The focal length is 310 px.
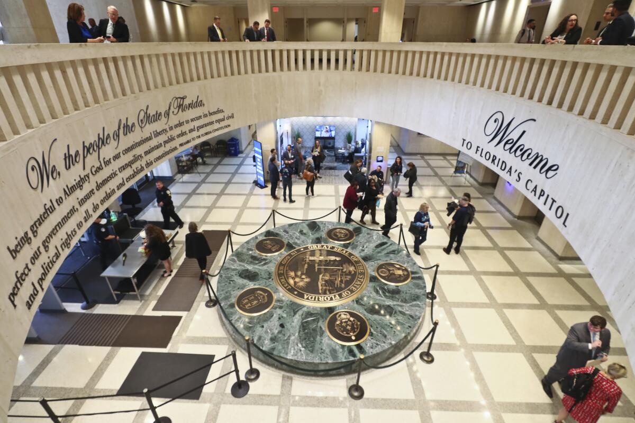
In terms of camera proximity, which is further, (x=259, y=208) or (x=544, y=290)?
(x=259, y=208)

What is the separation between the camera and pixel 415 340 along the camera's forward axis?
566cm

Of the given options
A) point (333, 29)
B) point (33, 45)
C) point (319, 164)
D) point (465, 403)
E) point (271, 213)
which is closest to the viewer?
point (33, 45)

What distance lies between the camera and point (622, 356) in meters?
5.39

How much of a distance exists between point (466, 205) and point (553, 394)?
12.8ft

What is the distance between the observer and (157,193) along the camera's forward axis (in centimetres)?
836

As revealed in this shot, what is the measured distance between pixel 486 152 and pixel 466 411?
4629 mm

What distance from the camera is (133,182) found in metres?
5.41

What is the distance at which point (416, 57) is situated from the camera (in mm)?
8117

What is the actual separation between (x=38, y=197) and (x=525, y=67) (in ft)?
23.0

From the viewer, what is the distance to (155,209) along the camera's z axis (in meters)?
10.1

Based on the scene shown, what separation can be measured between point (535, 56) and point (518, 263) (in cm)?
496

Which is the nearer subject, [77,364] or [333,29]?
[77,364]

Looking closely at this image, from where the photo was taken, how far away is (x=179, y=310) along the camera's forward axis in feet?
20.6

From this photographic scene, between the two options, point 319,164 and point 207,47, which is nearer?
point 207,47

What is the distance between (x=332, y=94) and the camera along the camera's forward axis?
9977 mm

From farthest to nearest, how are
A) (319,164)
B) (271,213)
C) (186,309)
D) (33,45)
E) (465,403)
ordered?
(319,164) → (271,213) → (186,309) → (465,403) → (33,45)

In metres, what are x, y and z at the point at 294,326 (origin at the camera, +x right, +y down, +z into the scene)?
(-0.40, 2.02, 5.40)

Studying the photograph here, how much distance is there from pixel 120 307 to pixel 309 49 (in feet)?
27.4

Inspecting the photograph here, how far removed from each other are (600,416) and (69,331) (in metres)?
8.57

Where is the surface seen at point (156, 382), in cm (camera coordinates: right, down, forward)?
(-258, 275, 494)

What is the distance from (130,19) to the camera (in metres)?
10.8

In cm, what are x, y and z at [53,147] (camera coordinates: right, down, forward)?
(-303, -73, 354)
